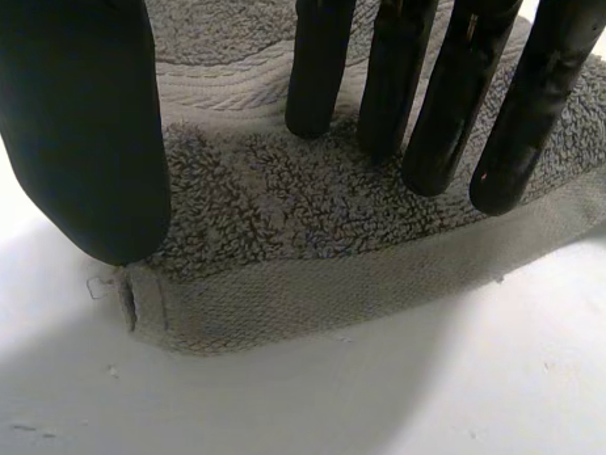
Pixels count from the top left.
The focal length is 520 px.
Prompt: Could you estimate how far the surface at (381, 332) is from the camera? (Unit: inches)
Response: 5.0 inches

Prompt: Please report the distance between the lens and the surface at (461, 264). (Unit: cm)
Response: 15.2 centimetres

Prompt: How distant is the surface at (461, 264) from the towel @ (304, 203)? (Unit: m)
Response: 0.050 metres

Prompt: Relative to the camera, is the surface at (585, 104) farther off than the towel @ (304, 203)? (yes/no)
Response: Yes

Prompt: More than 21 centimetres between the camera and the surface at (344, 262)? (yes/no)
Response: No

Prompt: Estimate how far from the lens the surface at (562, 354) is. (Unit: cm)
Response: 14.0 centimetres

